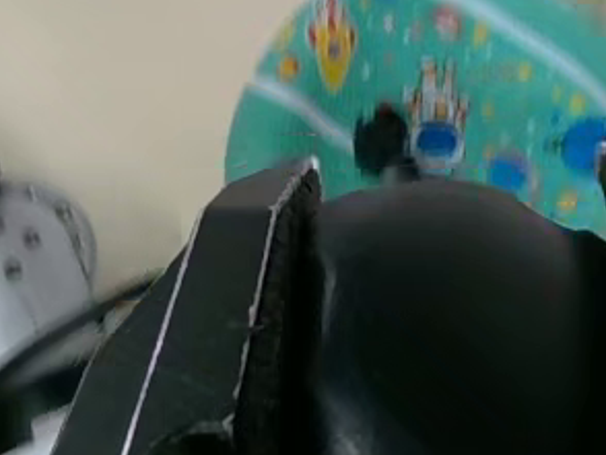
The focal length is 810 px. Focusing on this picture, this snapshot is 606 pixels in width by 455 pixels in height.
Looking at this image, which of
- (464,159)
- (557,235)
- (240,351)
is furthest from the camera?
(464,159)

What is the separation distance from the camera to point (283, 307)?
0.072 meters

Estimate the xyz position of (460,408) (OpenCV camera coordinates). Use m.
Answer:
(0.013, 0.015, 0.067)

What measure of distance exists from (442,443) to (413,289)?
14mm

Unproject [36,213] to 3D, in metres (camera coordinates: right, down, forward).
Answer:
(-0.094, -0.006, 0.297)

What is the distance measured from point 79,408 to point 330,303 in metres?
0.023

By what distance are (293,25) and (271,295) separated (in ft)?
0.859

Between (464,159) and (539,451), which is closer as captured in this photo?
(539,451)

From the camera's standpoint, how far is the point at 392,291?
0.242 feet

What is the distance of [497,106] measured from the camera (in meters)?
0.292

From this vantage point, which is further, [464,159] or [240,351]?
[464,159]

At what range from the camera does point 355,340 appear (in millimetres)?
71

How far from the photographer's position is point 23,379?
25.7 cm

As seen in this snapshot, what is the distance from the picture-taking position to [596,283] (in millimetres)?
78

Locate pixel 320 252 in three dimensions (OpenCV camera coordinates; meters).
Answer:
(0.002, 0.002, 0.079)

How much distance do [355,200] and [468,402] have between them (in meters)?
0.027

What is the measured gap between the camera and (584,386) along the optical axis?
0.069 metres

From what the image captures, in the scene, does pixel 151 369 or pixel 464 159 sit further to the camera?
pixel 464 159

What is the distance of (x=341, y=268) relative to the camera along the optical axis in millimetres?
76

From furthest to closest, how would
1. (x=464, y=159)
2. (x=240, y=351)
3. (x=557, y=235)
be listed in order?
1. (x=464, y=159)
2. (x=557, y=235)
3. (x=240, y=351)

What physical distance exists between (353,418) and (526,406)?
0.014 meters

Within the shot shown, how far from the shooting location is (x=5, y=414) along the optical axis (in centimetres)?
25.8

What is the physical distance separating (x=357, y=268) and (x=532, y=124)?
0.227 metres
